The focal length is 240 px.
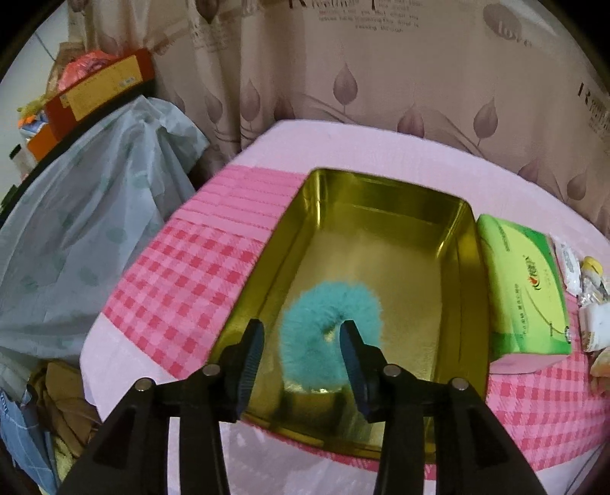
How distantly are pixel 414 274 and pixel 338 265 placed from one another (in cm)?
7.6

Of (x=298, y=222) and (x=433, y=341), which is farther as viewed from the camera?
(x=298, y=222)

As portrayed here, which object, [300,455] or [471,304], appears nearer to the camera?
[300,455]

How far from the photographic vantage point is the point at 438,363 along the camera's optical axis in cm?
15.5

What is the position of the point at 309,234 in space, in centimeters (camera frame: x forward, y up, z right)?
(24.5, 2.8, 0.9)

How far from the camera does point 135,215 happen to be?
53.9 centimetres

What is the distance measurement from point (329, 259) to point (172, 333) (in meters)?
0.171

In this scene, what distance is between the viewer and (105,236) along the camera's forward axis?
487mm

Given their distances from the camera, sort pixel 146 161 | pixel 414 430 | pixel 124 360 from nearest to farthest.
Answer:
pixel 414 430
pixel 124 360
pixel 146 161

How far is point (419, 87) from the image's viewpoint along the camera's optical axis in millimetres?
303

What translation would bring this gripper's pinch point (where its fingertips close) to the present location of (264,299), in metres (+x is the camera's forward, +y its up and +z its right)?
(0.057, 0.003, -0.030)

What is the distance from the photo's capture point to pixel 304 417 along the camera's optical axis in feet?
0.471

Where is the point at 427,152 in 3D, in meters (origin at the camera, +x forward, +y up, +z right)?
(0.345, 0.197, 0.231)

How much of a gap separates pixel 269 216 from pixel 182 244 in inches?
4.46

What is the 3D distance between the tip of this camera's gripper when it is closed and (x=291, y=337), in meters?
0.037

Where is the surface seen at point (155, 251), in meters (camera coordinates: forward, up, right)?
(0.257, 0.012, -0.187)

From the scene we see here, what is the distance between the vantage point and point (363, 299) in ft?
0.554

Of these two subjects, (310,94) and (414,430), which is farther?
(310,94)

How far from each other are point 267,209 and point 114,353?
252mm

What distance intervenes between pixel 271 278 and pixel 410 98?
42.6cm

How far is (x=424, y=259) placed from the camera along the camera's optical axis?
0.707ft

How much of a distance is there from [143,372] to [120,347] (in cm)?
4.8

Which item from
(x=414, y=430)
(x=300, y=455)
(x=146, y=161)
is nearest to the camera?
(x=414, y=430)

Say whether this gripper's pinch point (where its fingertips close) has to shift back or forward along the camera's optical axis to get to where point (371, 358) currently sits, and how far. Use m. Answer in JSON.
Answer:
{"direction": "back", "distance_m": 0.045}

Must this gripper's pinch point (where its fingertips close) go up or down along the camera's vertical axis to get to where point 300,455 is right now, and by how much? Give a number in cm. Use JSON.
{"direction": "down", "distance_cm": 10.8}

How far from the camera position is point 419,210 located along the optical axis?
236 millimetres

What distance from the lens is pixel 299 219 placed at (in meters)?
0.227
